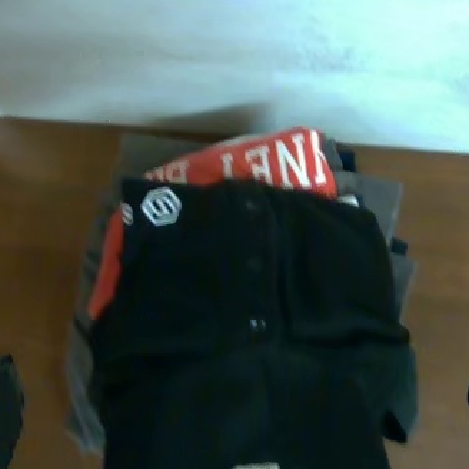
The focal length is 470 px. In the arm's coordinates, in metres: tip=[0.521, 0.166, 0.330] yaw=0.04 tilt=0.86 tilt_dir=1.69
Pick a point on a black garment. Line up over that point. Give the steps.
Black garment: pixel (255, 366)
Going straight down, the gripper lands at: (277, 395)
Gap right in the picture ~ -0.012 m
Gap up in the picture ~ 0.016 m
Picture right, in the arm's axes = (cos(yaw), sin(yaw)) = (cos(0.04), sin(0.04)) = (0.999, 0.040)
Picture up, in the arm's axes = (-sin(yaw), cos(yaw)) = (-0.040, 0.999)
Move = gap right * picture right + gap up * picture up = -0.012 * (0.999, 0.040) + 0.016 * (-0.040, 0.999) = (-0.013, 0.016) m
Target = tip + move = (0.521, 0.166) + (-0.013, 0.016) = (0.508, 0.182) m
Distance to move = sqrt((-0.013)**2 + 0.016**2) = 0.021 m
Already lined up (within 0.02 m)? 0.021 >= 0.02, so no
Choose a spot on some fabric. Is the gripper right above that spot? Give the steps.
Fabric: pixel (280, 159)
Going straight down, the gripper lands at: (277, 395)
Gap right in the picture ~ 0.005 m
Gap up in the picture ~ 0.168 m
Picture right, in the arm's axes = (cos(yaw), sin(yaw)) = (cos(0.04), sin(0.04)) = (0.999, 0.040)
Picture up, in the arm's axes = (-sin(yaw), cos(yaw)) = (-0.040, 0.999)
Move = gap right * picture right + gap up * picture up = 0.005 * (0.999, 0.040) + 0.168 * (-0.040, 0.999) = (-0.002, 0.168) m
Target = tip + move = (0.521, 0.166) + (-0.002, 0.168) = (0.519, 0.334) m
Distance to move = sqrt((-0.002)**2 + 0.168**2) = 0.168 m
Lined up (within 0.02 m)? 0.168 >= 0.02, so no
